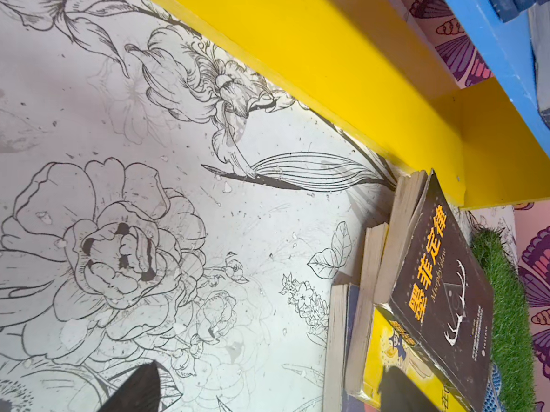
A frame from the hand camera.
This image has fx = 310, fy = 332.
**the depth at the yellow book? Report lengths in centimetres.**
26.7

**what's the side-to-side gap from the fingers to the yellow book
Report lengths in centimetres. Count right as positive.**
+10.3

